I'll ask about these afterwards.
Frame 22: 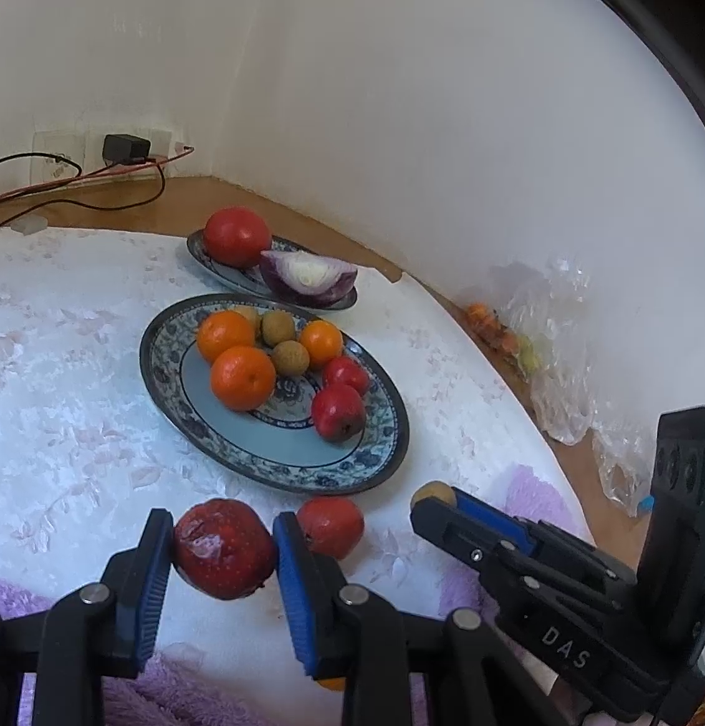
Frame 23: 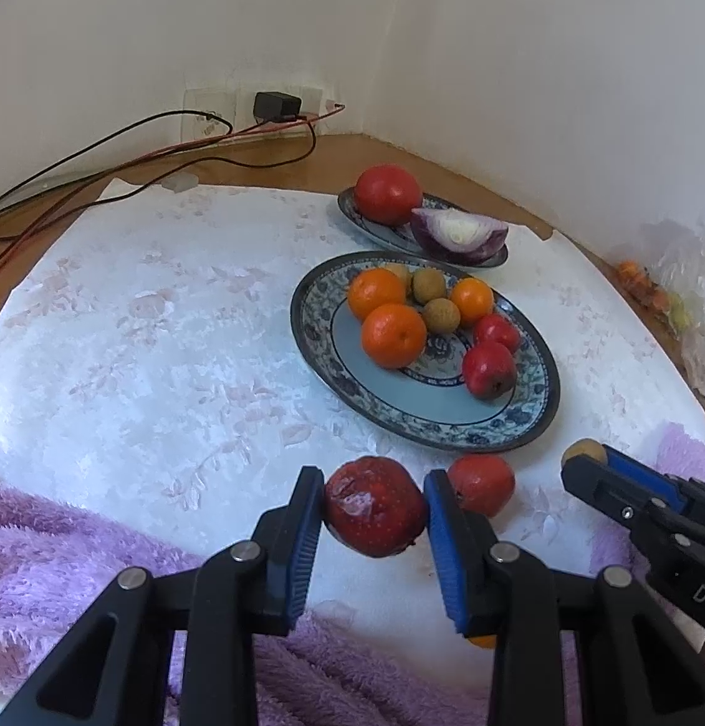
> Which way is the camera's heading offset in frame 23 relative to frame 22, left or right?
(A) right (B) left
B
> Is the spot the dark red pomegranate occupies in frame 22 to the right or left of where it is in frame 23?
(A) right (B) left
B
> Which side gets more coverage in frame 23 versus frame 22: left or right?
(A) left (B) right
A
